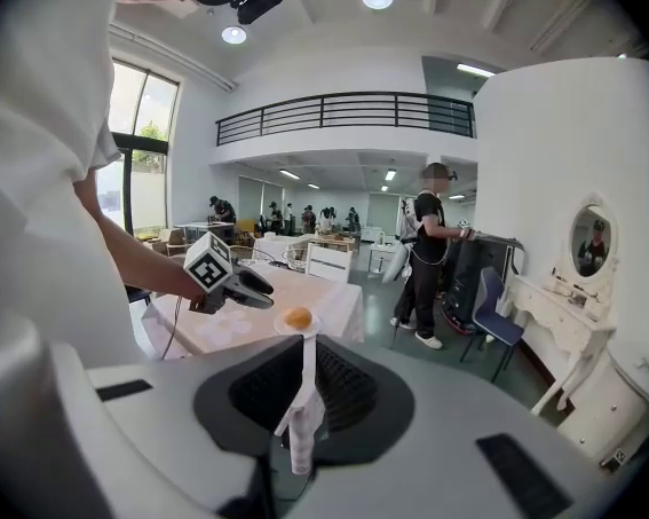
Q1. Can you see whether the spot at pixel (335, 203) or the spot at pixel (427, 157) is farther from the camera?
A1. the spot at pixel (335, 203)

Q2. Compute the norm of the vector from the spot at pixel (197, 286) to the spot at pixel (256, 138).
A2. roughly 4.49 meters

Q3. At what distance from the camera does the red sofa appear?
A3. no red sofa in view

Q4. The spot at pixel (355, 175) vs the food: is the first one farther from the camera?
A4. yes

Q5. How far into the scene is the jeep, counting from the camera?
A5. not visible

